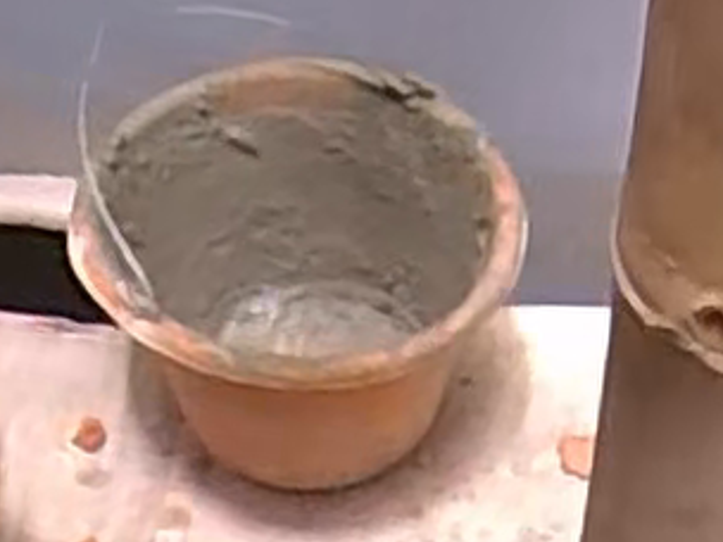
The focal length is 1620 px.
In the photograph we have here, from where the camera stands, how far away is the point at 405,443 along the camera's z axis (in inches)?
37.95

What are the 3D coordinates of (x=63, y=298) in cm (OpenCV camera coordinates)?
(-20.6, 1.9, 110.5)

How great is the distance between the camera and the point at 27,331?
3.439ft

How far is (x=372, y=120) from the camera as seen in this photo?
38.17 inches

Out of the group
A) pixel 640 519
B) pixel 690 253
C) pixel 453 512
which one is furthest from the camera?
pixel 453 512

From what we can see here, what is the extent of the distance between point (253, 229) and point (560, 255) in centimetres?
27.0

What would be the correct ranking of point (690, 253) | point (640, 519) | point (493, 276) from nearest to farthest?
1. point (690, 253)
2. point (640, 519)
3. point (493, 276)

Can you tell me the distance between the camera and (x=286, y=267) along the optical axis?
41.26 inches

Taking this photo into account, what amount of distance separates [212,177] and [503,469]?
24.7 centimetres

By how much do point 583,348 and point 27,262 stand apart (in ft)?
1.260

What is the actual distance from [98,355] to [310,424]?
0.518ft

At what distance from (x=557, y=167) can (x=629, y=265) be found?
0.785 m

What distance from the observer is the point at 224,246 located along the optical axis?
1024 mm

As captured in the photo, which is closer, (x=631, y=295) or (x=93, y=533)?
(x=631, y=295)

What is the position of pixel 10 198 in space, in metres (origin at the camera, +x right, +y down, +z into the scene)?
(-0.246, -0.051, 1.119)

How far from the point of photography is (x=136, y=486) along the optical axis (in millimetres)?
989

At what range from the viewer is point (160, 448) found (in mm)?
995

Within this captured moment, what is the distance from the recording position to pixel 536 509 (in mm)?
948

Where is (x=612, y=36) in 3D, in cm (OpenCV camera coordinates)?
(16.7, -15.7, 110.6)

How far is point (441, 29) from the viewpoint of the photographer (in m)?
1.096

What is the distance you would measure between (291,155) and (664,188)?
0.645 m

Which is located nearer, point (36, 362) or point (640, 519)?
point (640, 519)

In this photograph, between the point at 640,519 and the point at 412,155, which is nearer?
the point at 640,519
